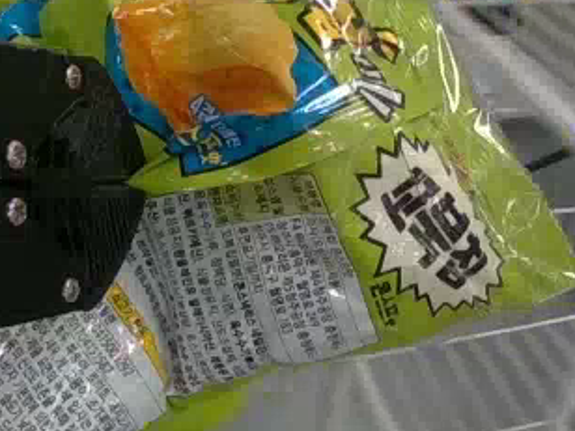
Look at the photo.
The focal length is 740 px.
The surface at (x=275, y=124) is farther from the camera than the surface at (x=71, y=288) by one inch.
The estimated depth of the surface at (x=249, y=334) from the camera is eight inches.
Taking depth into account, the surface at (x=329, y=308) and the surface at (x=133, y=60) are three inches apart.
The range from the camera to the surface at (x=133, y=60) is seven inches.
